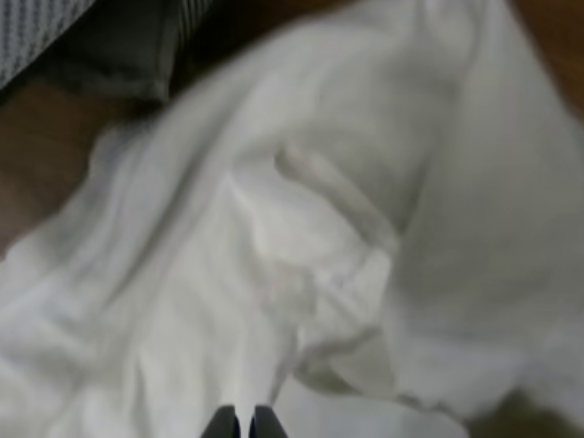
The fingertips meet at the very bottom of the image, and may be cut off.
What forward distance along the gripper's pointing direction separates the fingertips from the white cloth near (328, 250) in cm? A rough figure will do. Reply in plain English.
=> The axial distance from the jaws to the white cloth is 7 centimetres.
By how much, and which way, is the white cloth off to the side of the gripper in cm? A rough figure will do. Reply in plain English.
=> The lateral offset of the white cloth from the gripper fingertips is 3 centimetres to the right.
